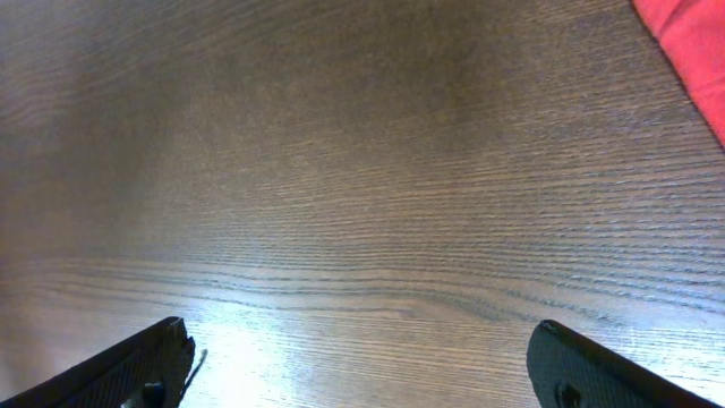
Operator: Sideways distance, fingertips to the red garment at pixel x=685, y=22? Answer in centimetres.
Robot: Right by 11.9 centimetres.
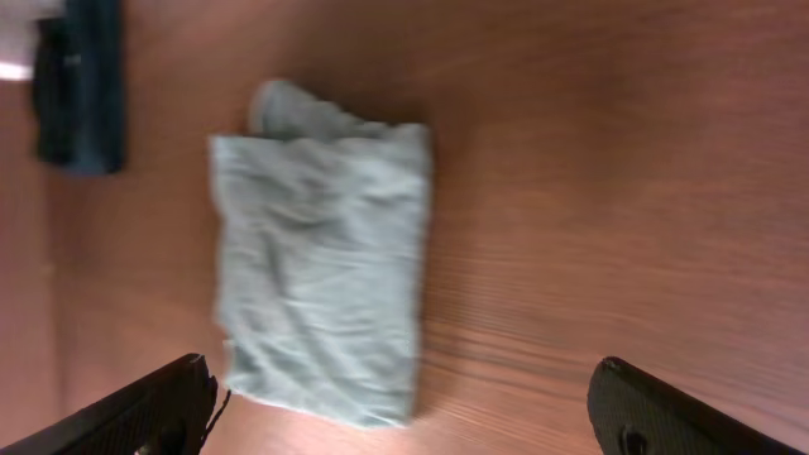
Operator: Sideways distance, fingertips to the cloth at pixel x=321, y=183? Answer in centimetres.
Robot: Left by 4.9 centimetres.
